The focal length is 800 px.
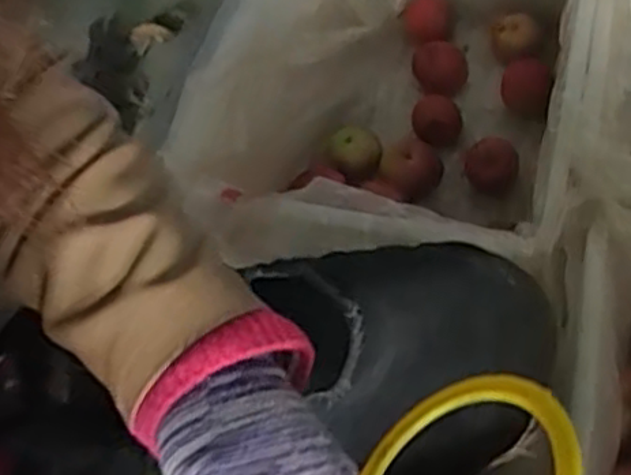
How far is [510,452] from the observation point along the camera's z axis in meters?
0.406

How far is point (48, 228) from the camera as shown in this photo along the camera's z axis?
1.257 feet

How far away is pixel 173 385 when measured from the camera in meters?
0.335

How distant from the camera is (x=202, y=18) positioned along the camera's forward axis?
1187 mm

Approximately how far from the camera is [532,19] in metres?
0.944

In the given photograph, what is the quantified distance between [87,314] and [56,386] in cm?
10.3

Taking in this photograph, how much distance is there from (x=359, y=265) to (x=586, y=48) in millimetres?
345

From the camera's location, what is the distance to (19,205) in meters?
0.388

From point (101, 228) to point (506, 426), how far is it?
0.704 ft

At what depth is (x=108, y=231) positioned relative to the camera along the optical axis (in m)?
0.375

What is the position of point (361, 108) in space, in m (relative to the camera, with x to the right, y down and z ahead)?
(0.057, -0.159, 0.990)

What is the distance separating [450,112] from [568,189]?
13.33 inches

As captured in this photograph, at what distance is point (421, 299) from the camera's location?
16.96 inches

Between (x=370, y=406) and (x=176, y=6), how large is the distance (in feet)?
3.071

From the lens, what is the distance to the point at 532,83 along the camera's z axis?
922 millimetres

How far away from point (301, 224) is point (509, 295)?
0.284 meters

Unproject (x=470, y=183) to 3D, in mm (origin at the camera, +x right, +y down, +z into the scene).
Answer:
(184, -62, 940)

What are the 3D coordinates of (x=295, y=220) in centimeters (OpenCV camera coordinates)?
(-1.5, -1.5, 68.5)
